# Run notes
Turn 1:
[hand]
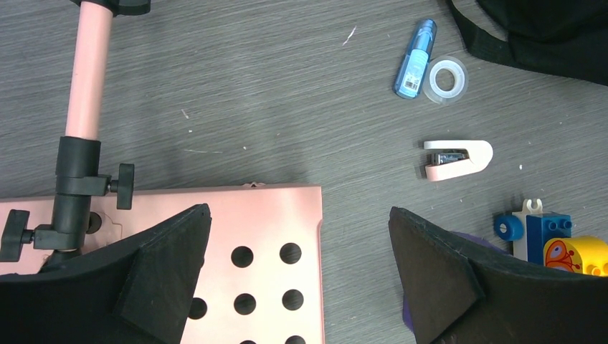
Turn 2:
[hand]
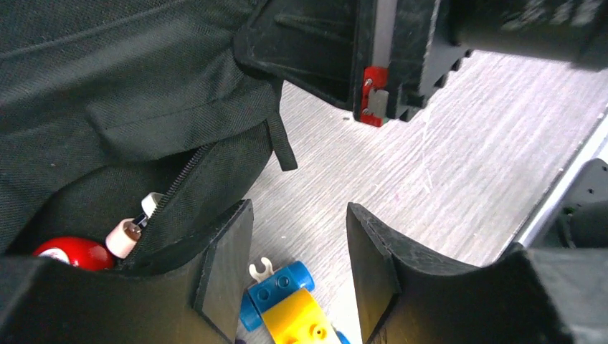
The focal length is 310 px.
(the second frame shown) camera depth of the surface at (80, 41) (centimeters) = 13
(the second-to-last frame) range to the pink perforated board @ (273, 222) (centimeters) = 28
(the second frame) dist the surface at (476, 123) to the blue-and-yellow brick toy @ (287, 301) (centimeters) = 30
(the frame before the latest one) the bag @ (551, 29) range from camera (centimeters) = 29
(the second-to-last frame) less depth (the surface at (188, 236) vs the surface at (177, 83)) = surface at (188, 236)
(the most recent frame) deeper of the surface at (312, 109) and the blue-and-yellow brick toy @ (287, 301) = surface at (312, 109)
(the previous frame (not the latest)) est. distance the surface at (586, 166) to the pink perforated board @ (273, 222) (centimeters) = 37
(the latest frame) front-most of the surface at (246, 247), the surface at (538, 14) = surface at (538, 14)
